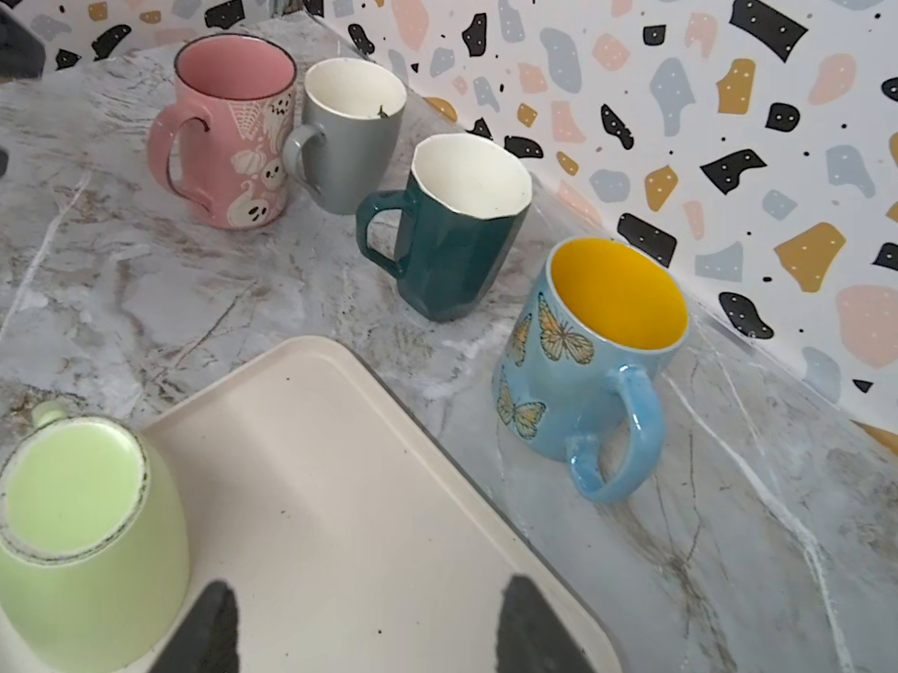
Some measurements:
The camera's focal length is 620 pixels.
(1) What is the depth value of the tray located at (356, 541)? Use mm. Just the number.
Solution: 349
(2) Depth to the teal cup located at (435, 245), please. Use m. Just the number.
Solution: 0.410
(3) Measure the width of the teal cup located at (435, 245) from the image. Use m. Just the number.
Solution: 0.116
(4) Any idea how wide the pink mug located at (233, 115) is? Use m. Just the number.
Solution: 0.092
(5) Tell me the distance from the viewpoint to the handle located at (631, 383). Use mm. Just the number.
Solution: 325
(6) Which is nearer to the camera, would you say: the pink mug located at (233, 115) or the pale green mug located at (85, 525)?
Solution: pale green mug
